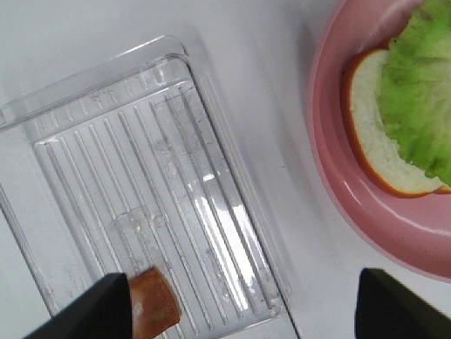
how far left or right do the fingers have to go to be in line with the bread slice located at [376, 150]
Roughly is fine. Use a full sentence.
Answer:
Measured left/right from the fingertips, the bread slice located at [376, 150] sits 83 millimeters right.
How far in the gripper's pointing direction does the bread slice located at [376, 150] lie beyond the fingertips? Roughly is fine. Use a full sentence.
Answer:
The bread slice located at [376, 150] lies ahead of the gripper tips, along the gripper axis, by 148 millimeters.
